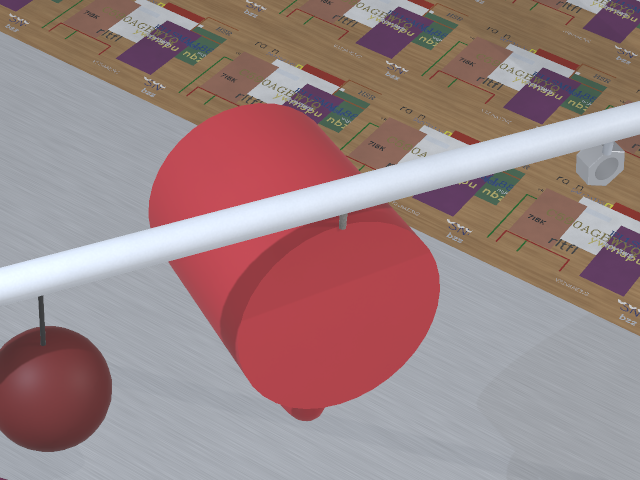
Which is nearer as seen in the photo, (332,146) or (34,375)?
(34,375)

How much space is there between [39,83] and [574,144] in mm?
615

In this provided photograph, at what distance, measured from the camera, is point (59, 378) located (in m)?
0.575

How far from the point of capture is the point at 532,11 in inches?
105.36

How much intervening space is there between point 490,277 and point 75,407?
51.6 cm

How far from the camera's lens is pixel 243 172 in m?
0.643

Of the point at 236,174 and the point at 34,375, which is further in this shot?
the point at 236,174

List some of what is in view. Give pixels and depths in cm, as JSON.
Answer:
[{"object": "mug", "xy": [302, 281], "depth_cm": 61.5}]

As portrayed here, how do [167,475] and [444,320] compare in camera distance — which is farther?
[444,320]

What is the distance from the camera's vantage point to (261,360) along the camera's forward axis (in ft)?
2.054

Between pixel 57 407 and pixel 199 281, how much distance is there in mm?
90

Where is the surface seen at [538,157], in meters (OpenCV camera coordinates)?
(0.078, -0.030, 0.624)

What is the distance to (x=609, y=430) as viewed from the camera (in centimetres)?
97.0

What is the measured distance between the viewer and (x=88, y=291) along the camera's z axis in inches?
40.35

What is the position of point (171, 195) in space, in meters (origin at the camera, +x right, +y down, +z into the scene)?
(-0.057, -0.017, 0.665)

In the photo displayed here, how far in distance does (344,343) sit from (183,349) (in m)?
0.367

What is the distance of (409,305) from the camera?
2.111 ft

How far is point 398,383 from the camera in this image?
0.986 meters
